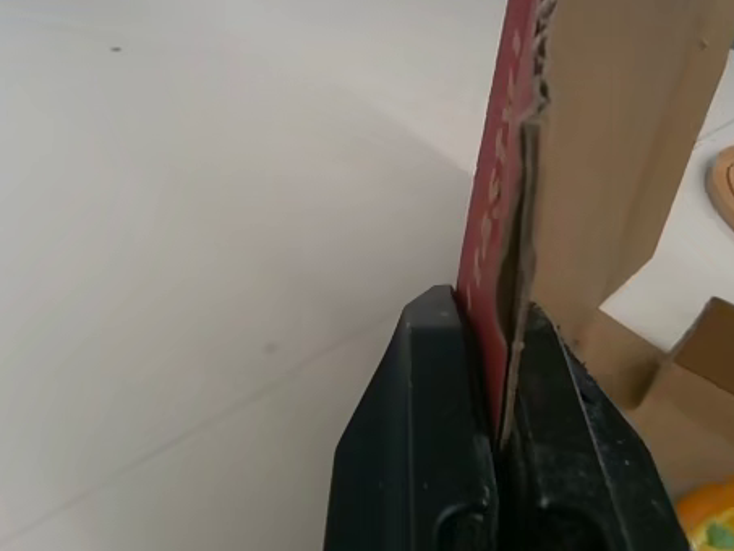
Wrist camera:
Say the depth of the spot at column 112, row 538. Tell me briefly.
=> 214 millimeters or so.
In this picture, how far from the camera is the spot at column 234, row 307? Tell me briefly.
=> Close to 292 millimeters.
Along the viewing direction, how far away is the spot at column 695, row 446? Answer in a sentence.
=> I'd estimate 268 millimeters.
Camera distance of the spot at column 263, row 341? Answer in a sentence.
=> That's 280 millimeters.
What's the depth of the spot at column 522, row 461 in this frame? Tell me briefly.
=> Close to 62 millimeters.
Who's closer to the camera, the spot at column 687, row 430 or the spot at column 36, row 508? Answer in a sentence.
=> The spot at column 36, row 508 is closer to the camera.
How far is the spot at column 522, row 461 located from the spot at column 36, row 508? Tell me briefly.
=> 207 millimeters or so.
